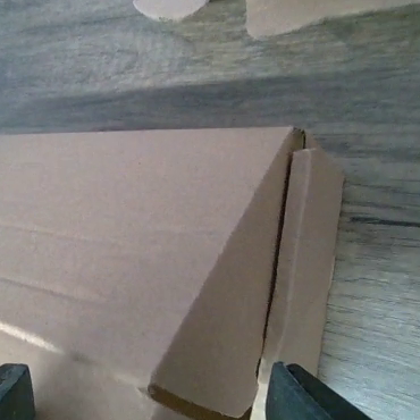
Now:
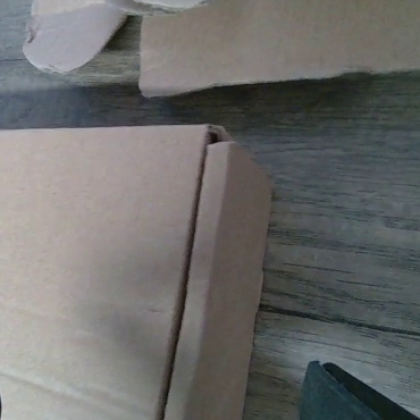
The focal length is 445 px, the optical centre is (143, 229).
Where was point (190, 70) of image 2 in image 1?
[297, 8]
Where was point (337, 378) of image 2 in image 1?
on the gripper
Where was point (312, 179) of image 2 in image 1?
[418, 101]
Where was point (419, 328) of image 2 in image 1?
out of view
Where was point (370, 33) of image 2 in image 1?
out of view
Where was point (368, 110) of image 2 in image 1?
out of view
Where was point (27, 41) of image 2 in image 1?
out of view
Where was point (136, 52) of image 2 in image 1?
out of view
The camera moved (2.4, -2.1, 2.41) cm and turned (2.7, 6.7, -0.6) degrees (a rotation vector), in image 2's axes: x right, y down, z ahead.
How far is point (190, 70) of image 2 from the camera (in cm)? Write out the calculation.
Same point in image 1: (297, 8)
Lens distortion: small
Without the rotation = (297, 8) rotated by (-2.7, -6.7, 0.6) degrees = (240, 41)
Parallax in x = 240 - 190 = 50 px
Pixels from centre = 240 - 143 = 97 px
Depth = (focal length · move right - pixels from centre · move ahead) / parallax = (445 · 2.4 - 97 · 2.41) / 50 = (1068 - 233.77) / 50 = 834.23 / 50 = 16.7 cm
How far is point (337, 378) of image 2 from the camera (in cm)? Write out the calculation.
Same point in image 1: it moves with the camera, so can't triangulate
Depth ≈ 8.1 cm
